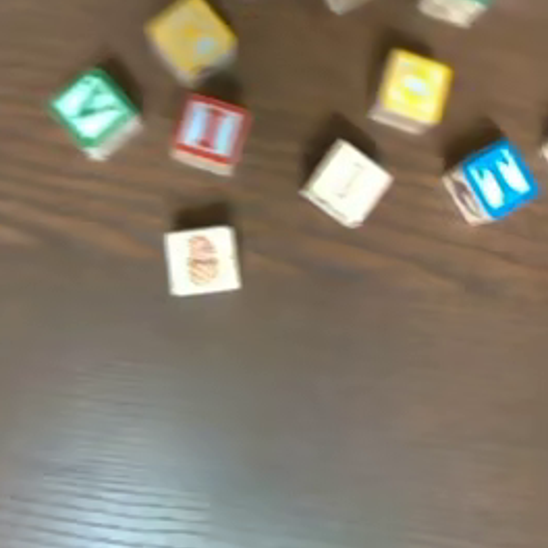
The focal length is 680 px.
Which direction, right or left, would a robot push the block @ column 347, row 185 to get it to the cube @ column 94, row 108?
Left
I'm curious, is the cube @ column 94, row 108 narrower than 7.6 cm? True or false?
True
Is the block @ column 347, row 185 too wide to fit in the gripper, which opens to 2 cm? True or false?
True
